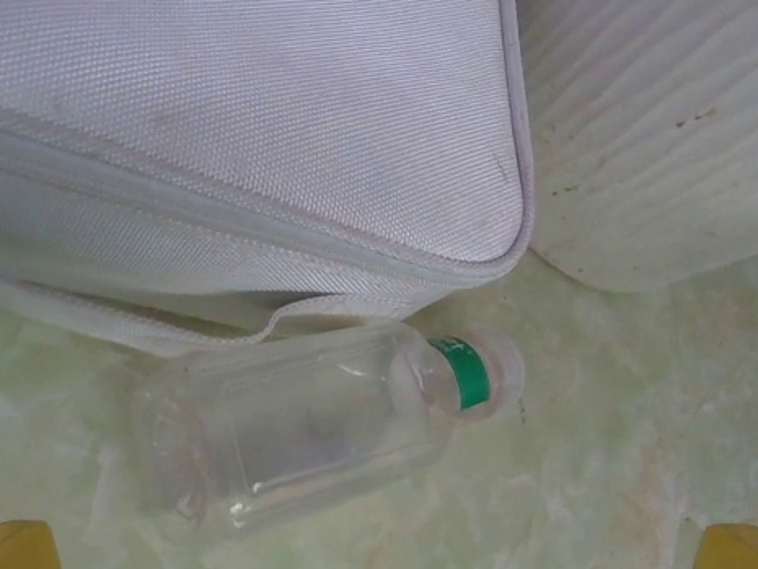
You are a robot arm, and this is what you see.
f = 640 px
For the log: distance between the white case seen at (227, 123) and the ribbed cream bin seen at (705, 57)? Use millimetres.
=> 196 millimetres or so.
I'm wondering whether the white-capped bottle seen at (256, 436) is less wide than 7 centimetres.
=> yes
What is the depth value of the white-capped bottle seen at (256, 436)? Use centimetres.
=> Somewhere near 19.2 centimetres.
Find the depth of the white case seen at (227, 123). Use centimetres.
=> Depth: 17.9 centimetres.
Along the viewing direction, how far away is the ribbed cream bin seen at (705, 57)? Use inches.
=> Looks like 10.0 inches.
